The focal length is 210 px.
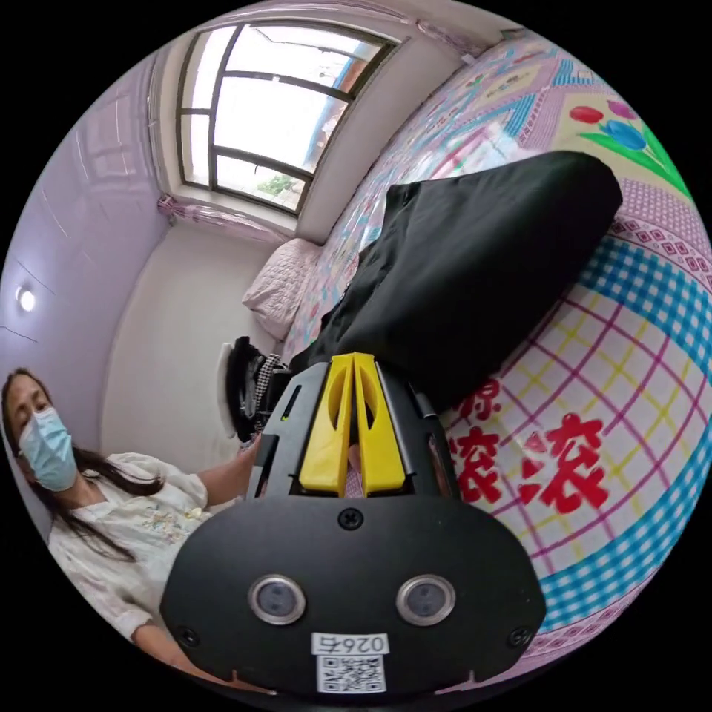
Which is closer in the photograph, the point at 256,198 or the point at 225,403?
the point at 225,403

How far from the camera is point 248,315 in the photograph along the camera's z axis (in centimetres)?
268.5

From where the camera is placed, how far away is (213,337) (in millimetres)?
2537

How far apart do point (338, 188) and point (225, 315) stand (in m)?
2.19

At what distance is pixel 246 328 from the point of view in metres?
2.69

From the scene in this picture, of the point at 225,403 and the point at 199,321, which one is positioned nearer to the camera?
the point at 225,403

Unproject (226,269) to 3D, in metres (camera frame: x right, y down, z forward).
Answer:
(-1.866, -1.327, 2.516)

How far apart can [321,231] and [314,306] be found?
63.01 inches

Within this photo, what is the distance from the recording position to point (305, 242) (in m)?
2.39

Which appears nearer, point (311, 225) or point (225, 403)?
point (225, 403)

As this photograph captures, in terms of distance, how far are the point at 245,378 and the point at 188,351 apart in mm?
1902

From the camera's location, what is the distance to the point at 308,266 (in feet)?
7.80

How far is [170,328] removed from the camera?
222.9cm

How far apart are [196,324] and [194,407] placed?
120.3 centimetres

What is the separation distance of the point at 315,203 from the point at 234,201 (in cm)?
125.3

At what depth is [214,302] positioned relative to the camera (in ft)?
8.19

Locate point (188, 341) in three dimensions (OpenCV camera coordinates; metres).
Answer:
(-2.359, -0.278, 2.373)

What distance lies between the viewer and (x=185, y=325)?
7.657ft

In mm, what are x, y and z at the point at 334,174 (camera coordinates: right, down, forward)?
(-195, -1785, 1519)

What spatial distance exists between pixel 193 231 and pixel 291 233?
1624mm

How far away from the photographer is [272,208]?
2243 mm
